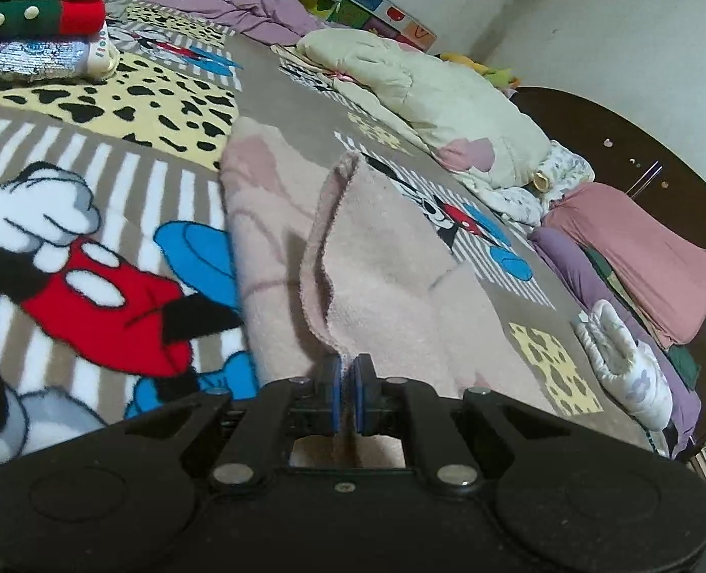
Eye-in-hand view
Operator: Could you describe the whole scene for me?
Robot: A black gripper is pinching a pale pink cloth that lies on a bed covered with a colorful cartoon-print blanket. Rumpled bedding and pillows are piled toward the headboard on the right, beside a plain pale wall. The view is tilted, so the bed seems to slope down to the right.
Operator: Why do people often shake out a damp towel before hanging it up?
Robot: To reduce wrinkles and help it dry
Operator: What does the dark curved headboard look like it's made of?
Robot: Probably dark wood
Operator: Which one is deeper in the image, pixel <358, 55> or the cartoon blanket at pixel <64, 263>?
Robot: Pixel <358, 55>
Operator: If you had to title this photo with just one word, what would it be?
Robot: Folding
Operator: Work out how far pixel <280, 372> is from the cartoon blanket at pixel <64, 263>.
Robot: 4.7 inches
